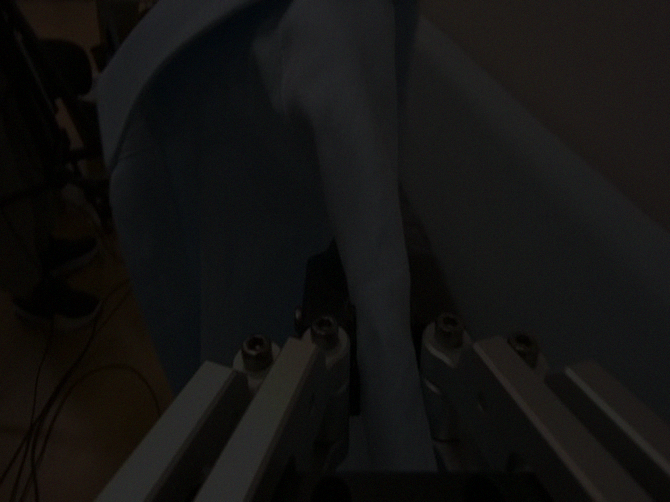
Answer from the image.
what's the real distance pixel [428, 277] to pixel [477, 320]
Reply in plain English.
Straight-line distance, pixel [428, 277] to pixel [477, 320]: 85.8 centimeters.
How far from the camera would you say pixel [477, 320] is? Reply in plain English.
Along the camera's viewing axis, pixel [477, 320] is 88.9 centimeters out.
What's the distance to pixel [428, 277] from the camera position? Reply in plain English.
Pixel [428, 277] appears at a camera distance of 11.6 centimeters.
